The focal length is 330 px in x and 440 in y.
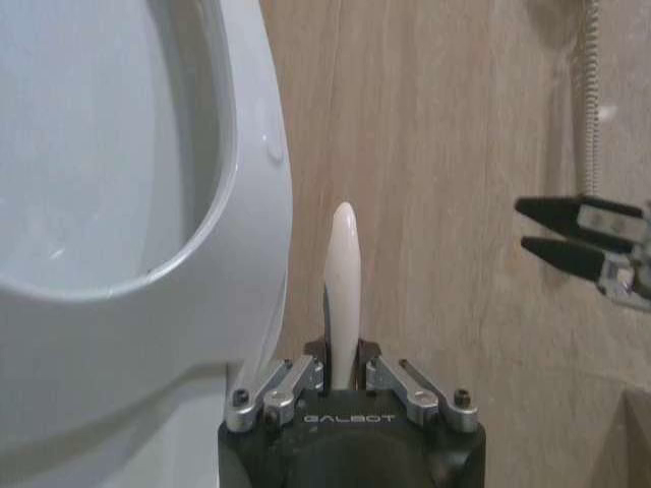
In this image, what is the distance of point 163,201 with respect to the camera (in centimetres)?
27.6

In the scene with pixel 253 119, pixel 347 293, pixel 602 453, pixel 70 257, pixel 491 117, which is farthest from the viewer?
pixel 491 117

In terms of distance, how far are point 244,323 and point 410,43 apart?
54.8 cm

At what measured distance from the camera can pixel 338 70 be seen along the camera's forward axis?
27.12 inches

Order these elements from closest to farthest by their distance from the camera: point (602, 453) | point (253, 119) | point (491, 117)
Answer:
point (253, 119) < point (602, 453) < point (491, 117)

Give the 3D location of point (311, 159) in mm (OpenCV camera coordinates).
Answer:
(-33, -142, 678)

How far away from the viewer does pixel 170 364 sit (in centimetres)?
23.3

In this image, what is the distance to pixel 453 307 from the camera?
516 mm

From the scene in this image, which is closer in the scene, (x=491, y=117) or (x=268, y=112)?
(x=268, y=112)

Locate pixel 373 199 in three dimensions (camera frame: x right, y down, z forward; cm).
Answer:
(8.5, -7.0, 60.5)

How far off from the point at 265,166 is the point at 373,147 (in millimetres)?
378

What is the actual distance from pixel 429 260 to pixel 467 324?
0.10 m

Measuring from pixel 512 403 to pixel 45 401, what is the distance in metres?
0.51

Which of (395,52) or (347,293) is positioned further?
(395,52)

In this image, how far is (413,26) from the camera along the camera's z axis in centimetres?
63.4

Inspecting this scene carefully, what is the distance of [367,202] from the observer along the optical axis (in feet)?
2.00

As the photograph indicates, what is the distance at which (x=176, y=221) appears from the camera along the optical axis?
0.28 metres

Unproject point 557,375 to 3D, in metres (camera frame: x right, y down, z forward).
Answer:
(0.315, 0.128, 0.445)

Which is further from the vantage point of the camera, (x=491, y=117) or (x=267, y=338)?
(x=491, y=117)

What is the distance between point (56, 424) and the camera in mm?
191

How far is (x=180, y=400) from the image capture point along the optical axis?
0.27 m

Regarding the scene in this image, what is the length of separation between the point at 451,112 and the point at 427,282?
0.23 metres

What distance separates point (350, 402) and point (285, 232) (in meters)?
0.19
